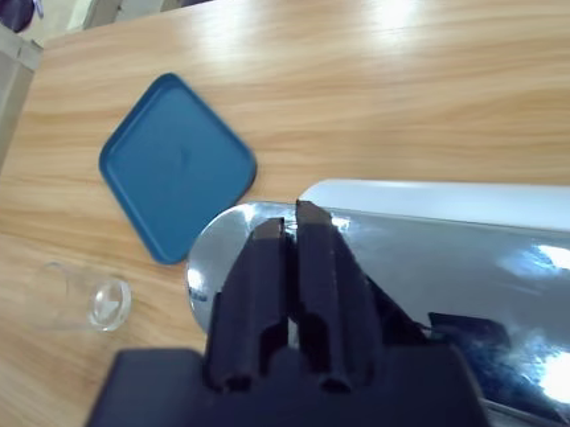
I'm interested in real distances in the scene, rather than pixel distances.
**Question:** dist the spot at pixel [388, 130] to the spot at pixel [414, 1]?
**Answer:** Approximately 13cm

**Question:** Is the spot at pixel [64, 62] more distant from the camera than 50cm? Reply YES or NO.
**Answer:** YES

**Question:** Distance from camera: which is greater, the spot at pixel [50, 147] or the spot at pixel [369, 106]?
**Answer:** The spot at pixel [50, 147]

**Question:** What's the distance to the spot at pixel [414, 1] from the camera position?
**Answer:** Approximately 40cm

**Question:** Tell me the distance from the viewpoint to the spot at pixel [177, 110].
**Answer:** Approximately 51cm

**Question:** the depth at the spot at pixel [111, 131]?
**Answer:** Approximately 57cm

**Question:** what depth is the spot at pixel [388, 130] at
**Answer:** Approximately 37cm

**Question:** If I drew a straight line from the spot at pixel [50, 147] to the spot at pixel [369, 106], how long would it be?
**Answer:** Approximately 51cm

